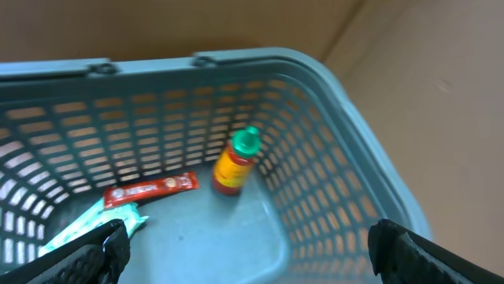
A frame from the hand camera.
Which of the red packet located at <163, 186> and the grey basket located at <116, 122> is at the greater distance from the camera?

The farther one is the red packet.

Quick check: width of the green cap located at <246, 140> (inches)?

Approximately 1.6 in.

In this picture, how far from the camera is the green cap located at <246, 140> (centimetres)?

Close to 35.3 cm.

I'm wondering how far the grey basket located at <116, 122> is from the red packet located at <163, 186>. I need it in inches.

Best guess: 6.2 in.

